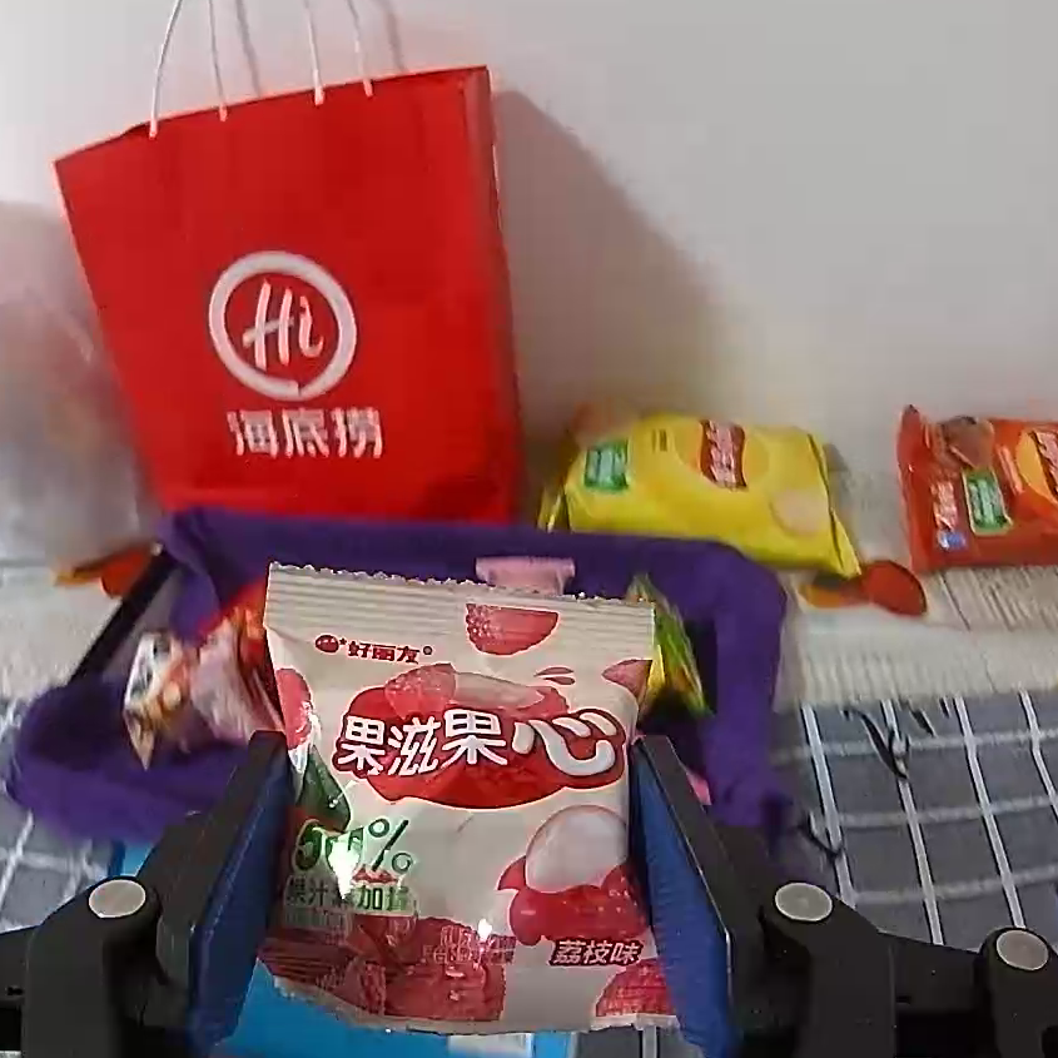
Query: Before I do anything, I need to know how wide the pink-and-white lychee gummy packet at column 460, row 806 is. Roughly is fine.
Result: 2 inches
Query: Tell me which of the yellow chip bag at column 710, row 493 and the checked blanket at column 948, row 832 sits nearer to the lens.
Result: The checked blanket
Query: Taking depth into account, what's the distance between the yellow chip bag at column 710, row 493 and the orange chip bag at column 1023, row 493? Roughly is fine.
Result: 9 inches
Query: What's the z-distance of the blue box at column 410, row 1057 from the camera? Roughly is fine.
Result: 8 inches
